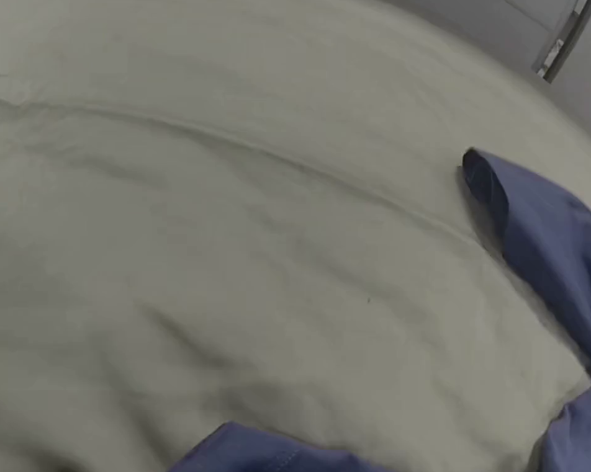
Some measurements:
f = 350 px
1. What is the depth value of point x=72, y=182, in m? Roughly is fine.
0.14 metres
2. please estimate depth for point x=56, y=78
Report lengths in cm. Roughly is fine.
17 centimetres
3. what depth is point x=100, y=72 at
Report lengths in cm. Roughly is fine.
18 centimetres
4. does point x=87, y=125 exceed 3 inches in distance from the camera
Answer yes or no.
Yes
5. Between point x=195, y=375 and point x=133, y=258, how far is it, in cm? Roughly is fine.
5 centimetres
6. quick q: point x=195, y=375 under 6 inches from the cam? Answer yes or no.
Yes
